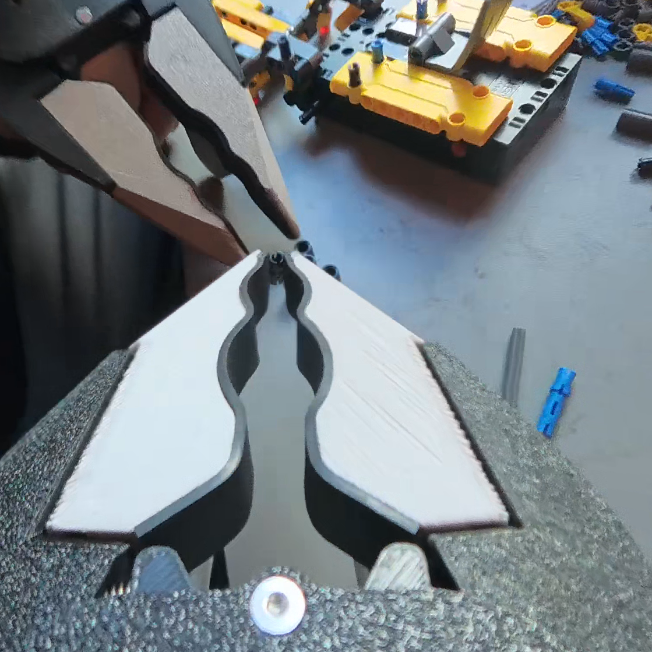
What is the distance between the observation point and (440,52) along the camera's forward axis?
195 mm

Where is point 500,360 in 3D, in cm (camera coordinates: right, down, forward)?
(6.0, 1.2, 17.4)

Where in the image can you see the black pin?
(275, 268)

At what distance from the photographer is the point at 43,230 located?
31.1cm

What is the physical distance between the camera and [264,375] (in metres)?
0.186

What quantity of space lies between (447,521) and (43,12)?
0.206m

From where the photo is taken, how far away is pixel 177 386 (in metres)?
0.085

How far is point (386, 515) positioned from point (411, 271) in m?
0.139

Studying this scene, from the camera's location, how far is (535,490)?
0.073 meters

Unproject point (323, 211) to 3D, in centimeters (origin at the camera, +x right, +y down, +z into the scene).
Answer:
(-0.3, -5.4, 21.6)

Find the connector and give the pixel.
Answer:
[306,246]

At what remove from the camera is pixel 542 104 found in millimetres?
188

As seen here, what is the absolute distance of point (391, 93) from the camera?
0.193m

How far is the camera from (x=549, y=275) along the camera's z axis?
0.185 metres
